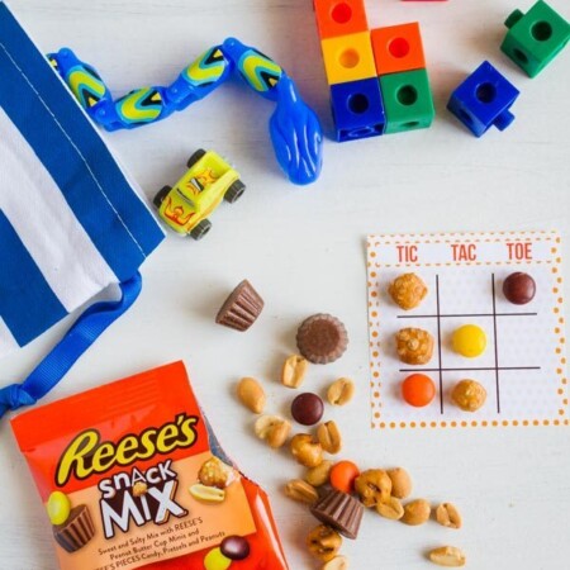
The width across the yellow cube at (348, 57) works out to 19 millimetres.
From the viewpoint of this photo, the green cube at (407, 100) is 503 millimetres away.
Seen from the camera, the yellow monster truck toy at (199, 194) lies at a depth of 501 millimetres.
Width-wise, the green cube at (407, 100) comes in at 18 millimetres.
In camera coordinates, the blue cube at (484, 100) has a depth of 503 millimetres.
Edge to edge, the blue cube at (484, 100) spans 23 millimetres.
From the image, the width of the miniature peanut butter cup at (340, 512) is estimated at 18 millimetres.
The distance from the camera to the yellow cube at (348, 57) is 506 millimetres.
